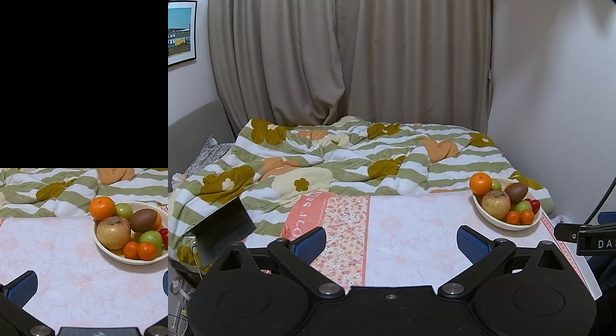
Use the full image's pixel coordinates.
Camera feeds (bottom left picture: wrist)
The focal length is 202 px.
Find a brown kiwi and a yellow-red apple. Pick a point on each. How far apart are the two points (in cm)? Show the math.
Brown kiwi: pixel (143, 220), depth ≈ 40.6 cm
Yellow-red apple: pixel (113, 232), depth ≈ 39.5 cm
Difference across the image ≈ 6.8 cm
Depth difference = 40.6 - 39.5 = 1.1 cm
Distance = √(difference across the image² + depth difference²) = √(6.8² + 1.1²) = 6.9 cm
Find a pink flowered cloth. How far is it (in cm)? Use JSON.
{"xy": [63, 264], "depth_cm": 41.4}
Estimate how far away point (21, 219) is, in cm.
52.8
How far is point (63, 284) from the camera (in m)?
0.377
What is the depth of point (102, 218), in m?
0.443
